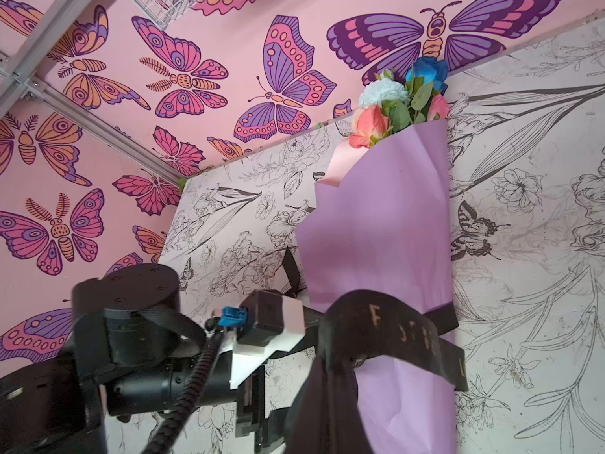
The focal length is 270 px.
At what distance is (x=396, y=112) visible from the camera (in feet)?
1.404

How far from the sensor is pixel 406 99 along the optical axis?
1.385ft

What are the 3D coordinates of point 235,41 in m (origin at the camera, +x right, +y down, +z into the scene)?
(-0.124, -0.331, 0.510)

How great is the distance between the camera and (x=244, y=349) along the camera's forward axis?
207 millimetres

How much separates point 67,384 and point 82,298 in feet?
0.255

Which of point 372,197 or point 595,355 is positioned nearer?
point 595,355

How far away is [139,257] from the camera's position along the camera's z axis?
79.2cm

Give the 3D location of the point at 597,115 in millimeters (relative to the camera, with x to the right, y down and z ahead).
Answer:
(382, -135, 307)

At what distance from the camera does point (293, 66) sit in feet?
1.749

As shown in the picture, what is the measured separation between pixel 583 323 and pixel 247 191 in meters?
0.616

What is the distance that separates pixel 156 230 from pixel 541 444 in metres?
0.913

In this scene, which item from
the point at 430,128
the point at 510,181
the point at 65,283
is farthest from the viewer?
the point at 65,283

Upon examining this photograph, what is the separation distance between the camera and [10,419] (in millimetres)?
203

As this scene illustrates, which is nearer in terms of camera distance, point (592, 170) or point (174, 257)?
point (592, 170)

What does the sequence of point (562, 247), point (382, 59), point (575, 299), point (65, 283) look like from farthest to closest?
point (65, 283) → point (382, 59) → point (562, 247) → point (575, 299)

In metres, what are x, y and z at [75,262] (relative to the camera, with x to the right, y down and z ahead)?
(-0.527, 0.077, 0.675)

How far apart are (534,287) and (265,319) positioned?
303 mm

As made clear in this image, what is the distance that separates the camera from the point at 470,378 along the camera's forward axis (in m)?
0.286

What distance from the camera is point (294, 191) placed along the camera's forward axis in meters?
0.570

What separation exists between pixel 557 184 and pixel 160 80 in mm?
748

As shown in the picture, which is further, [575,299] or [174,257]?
[174,257]

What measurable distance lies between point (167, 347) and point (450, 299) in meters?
0.301

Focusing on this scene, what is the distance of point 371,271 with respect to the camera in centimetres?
35.0
